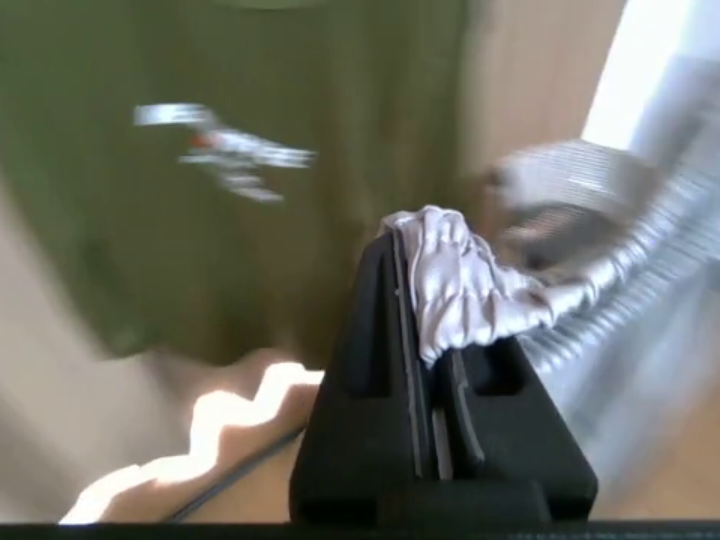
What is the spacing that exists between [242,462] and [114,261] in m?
0.584

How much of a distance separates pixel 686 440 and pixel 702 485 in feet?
0.277

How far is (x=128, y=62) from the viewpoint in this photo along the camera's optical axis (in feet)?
1.241

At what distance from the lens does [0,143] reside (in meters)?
0.433

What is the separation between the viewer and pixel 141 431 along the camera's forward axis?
0.807 meters

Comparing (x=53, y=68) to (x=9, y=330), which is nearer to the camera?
(x=53, y=68)

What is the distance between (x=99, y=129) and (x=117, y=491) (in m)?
0.767

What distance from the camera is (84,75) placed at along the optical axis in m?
0.388

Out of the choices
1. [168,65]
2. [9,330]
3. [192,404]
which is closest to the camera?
[168,65]

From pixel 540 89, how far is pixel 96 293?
0.890 metres

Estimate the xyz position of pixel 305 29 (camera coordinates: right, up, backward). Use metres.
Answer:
(-0.039, 0.172, -0.344)

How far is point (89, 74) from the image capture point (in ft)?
1.270

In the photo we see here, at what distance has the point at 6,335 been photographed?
614 mm

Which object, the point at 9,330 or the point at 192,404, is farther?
the point at 192,404

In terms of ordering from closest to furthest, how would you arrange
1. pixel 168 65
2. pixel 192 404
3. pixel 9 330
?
pixel 168 65 → pixel 9 330 → pixel 192 404

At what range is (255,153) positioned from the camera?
423 millimetres

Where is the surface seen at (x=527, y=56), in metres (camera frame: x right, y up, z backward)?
(0.318, 0.409, -0.910)

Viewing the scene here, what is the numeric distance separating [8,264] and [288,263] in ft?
1.023

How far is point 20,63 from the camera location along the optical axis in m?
0.387

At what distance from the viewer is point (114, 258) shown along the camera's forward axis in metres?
0.524

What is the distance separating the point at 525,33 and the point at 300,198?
66.6 centimetres

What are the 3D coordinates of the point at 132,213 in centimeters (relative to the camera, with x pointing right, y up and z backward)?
(-22.3, 5.6, -48.0)

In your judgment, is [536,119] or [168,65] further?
[536,119]
